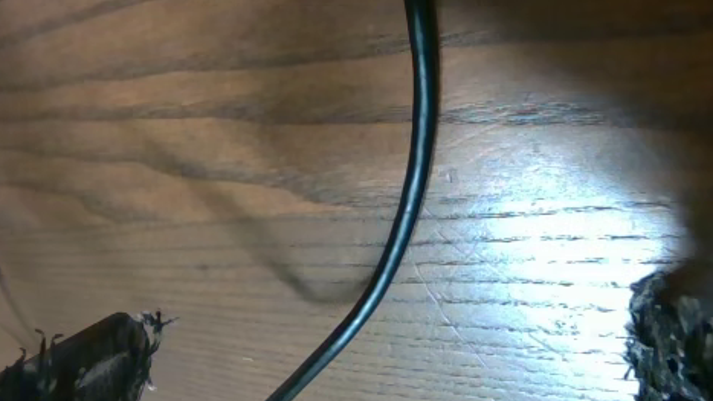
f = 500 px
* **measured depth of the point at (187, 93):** 126 millimeters.
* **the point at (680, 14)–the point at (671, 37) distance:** 3 millimeters.
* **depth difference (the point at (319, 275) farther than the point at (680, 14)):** 61 millimeters.
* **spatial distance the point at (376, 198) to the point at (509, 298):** 36 millimeters.
